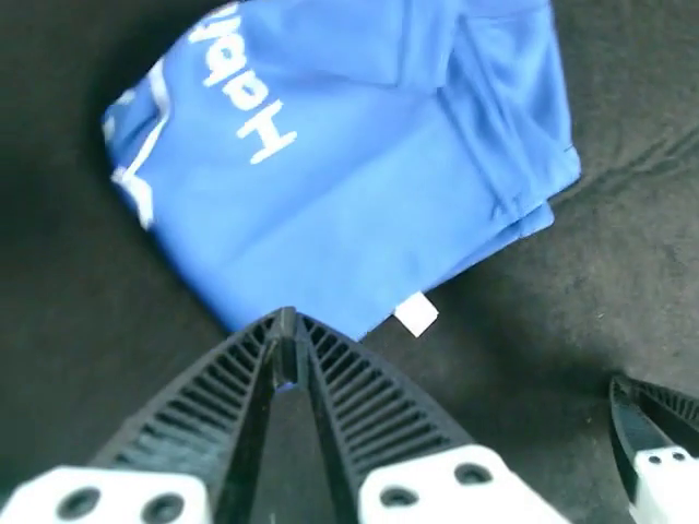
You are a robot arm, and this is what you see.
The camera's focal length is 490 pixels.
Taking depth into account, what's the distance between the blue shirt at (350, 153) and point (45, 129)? Roughly 14.6 cm.
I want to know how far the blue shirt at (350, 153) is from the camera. Roughly 20.7 cm.
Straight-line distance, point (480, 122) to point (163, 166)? Roughly 13.3 cm.
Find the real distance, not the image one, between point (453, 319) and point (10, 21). Roughly 25.1 cm.
